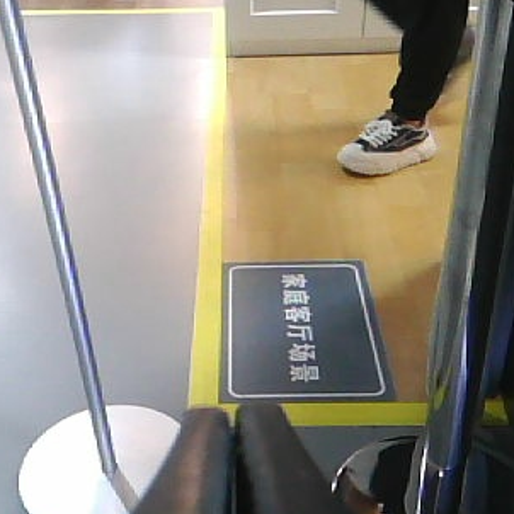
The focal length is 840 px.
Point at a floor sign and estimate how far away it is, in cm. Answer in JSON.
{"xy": [302, 327], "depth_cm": 163.7}
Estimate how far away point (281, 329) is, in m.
1.63
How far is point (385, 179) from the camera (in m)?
2.16
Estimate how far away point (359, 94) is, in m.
2.67
